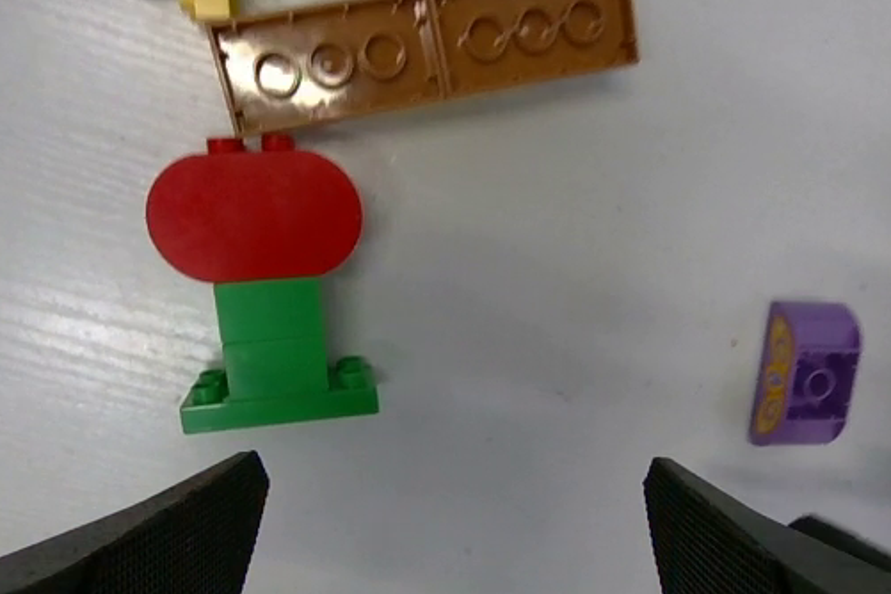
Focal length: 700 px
**Question:** How long is the purple lego at (811, 349) in reality?
1) 209 mm
2) 111 mm
3) 59 mm
4) 31 mm
**Answer:** 3

**Question:** From the camera, how far is the purple lego at (811, 349)?
1) 66 mm
2) 275 mm
3) 134 mm
**Answer:** 2

**Question:** What's the actual width across the purple lego at (811, 349)?
1) 170 mm
2) 37 mm
3) 79 mm
4) 17 mm
**Answer:** 2

